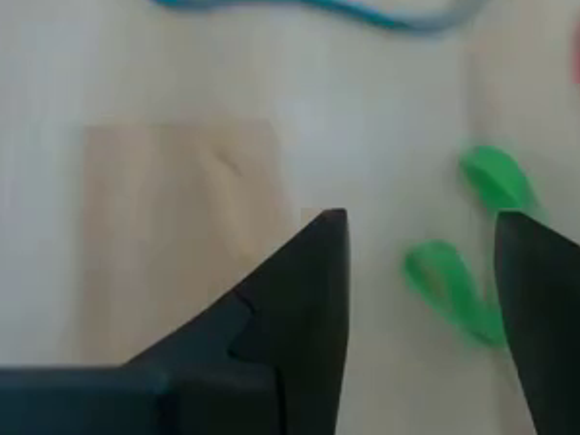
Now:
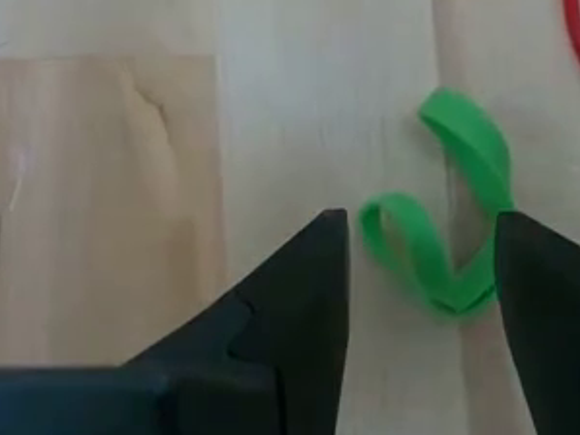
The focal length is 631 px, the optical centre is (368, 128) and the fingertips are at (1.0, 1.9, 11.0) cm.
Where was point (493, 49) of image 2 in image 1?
[518, 111]
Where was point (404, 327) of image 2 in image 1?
[442, 358]
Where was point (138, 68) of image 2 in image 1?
[216, 132]
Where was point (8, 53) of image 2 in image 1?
[111, 120]
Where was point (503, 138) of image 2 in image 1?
[530, 187]
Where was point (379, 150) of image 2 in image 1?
[421, 202]
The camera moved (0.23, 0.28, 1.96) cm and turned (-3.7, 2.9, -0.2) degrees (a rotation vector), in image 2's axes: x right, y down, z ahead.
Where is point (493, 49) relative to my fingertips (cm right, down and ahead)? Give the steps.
In image 1: (518, 111)
Lens distortion: small
With the camera's turn undone = (518, 111) rotated by (3.7, -2.9, 0.2) degrees = (485, 71)
Parallax in y = 71 - 49 = 22 px
Pixels from centre = 71 - 128 = -57 px
Depth = (focal length × move down - pixels from centre × move ahead) / parallax = (631 × 0.28 - (-57) × 1.96) / 22 = (176.68 - (-111.72)) / 22 = 288.4 / 22 = 13.1 cm
Right of the camera = (x - centre x) × depth / focal length = (493 - 368) × 13.1 / 631 = 2.6 cm
Down from the camera = (y - centre y) × depth / focal length = (49 - 128) × 13.1 / 631 = -1.6 cm
From the fingertips = (right, down, depth) - fingertips = (2.6, -1.6, 13.1) - (1.0, 1.9, 11.0) = (1.6, -3.5, 2.1) cm
If I closed now, would that point be between the fingertips? no
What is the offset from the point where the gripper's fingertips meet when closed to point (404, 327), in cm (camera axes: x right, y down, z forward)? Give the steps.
In image 1: (442, 358)
Lens distortion: small, but there's too little parallax to triangulate reliably
Depth by eye ≈ 11.9 cm
Right of the camera = (x - centre x) × depth / focal length = (404 - 368) × 11.9 / 631 = 0.7 cm
Down from the camera = (y - centre y) × depth / focal length = (327 - 128) × 11.9 / 631 = 3.8 cm
From the fingertips = (right, down, depth) - fingertips = (0.7, 3.8, 11.9) - (1.0, 1.9, 11.0) = (-0.3, 1.9, 0.9) cm
If I closed now, would that point be between the fingertips? no
